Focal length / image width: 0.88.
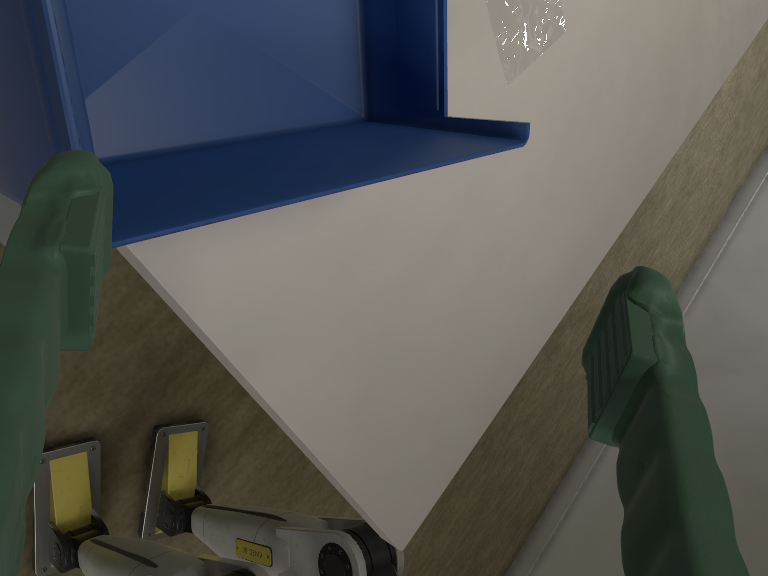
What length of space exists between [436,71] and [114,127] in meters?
0.18

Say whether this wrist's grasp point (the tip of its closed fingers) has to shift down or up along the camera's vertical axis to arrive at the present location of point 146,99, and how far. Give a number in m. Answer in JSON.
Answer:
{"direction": "up", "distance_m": 0.087}

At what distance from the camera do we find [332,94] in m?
0.41

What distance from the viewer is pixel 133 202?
0.844ft

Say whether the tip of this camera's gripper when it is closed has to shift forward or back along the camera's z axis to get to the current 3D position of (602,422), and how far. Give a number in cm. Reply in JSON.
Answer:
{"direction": "back", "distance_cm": 2.4}

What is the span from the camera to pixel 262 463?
1448 millimetres

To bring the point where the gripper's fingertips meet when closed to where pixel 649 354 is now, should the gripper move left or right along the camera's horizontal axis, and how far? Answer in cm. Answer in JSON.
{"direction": "right", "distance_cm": 6.1}

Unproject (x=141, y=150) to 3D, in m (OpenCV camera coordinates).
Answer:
(-0.120, -0.068, 0.339)

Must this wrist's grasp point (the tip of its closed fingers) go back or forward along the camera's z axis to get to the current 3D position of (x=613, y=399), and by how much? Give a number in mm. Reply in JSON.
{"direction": "back", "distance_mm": 27}

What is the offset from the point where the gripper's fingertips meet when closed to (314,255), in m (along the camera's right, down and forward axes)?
(-0.040, -0.015, 0.263)

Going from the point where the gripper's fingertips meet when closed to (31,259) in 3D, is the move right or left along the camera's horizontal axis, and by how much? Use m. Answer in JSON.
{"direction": "left", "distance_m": 0.061}

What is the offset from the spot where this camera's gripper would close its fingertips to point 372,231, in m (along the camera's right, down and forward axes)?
(-0.003, -0.033, 0.295)

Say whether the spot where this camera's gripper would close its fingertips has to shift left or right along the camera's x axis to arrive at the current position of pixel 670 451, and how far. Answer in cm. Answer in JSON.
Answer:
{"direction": "right", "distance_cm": 5.6}

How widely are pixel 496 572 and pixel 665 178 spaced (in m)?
1.54

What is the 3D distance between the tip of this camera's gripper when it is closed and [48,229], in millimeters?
75

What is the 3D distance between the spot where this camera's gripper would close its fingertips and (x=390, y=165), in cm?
14.2

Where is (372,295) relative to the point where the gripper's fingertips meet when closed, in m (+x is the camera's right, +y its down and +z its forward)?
(-0.003, 0.011, 0.310)

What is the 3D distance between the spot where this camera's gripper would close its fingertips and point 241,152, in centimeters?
19.3

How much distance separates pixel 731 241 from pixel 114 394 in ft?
8.79

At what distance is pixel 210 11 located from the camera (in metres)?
0.35
